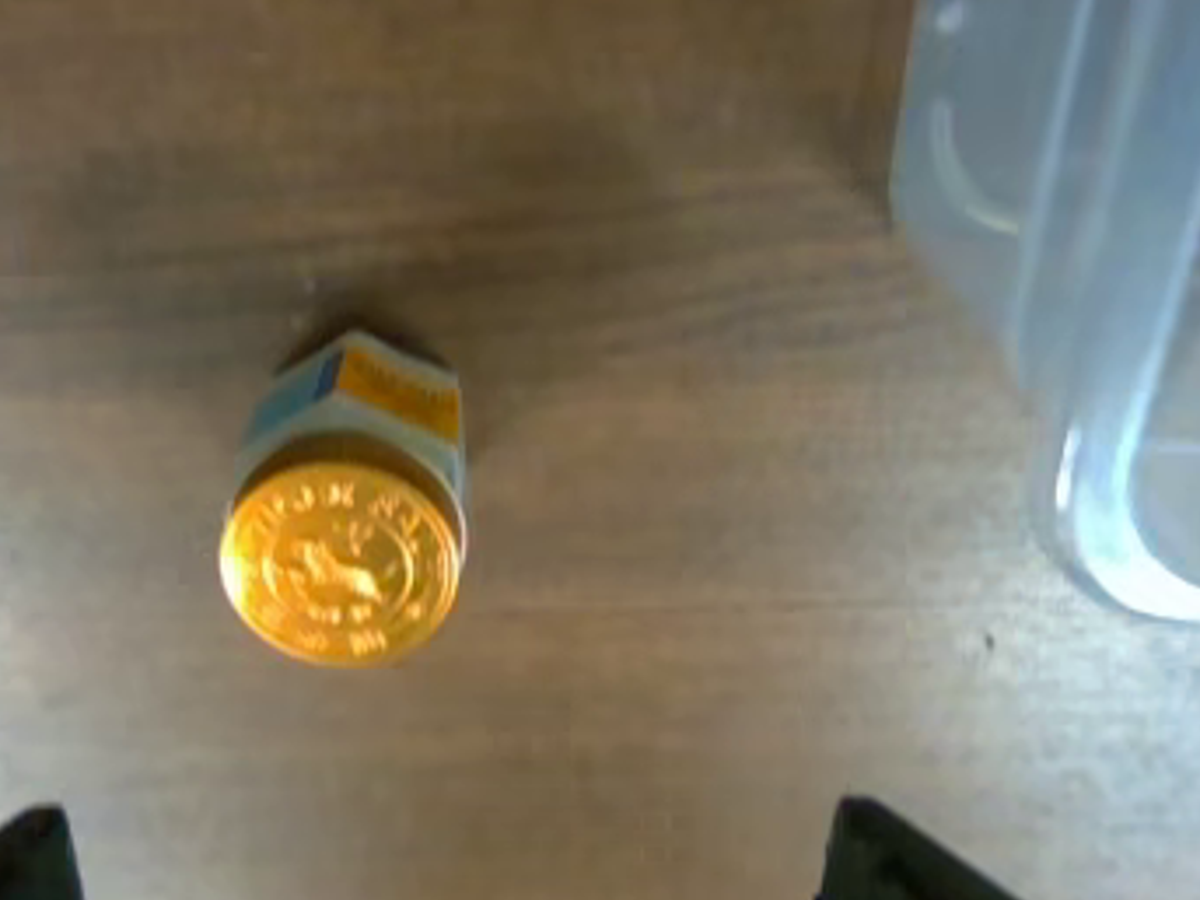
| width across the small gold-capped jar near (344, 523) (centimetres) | 4 |
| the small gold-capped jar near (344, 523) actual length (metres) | 0.06 |
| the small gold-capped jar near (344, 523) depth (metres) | 0.18 |
